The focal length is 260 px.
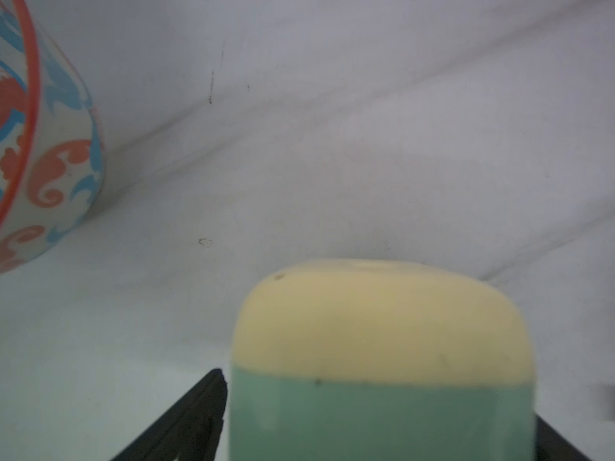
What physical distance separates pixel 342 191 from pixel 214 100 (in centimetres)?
7.3

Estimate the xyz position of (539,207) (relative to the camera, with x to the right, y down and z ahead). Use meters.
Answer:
(0.103, -0.009, 0.103)

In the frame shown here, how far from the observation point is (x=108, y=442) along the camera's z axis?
0.127 metres

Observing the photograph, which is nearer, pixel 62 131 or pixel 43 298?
pixel 62 131

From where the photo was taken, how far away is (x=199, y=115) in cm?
12.8

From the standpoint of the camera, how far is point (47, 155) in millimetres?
87

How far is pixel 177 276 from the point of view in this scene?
127mm

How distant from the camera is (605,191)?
0.326ft

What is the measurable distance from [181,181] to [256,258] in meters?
0.049

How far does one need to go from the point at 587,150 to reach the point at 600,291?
0.059 meters

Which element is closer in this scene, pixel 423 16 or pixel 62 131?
pixel 62 131

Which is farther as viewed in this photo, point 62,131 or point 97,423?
point 97,423

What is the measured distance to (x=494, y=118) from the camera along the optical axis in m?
0.108

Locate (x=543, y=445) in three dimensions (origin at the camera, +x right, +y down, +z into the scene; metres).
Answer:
(0.055, 0.047, 0.054)

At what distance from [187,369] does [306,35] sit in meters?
0.154

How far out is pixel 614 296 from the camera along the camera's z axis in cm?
9.7

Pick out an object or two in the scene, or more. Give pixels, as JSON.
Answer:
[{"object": "teal-and-cream sharpener", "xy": [381, 327]}]

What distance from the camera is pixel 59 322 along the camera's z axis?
0.133 m
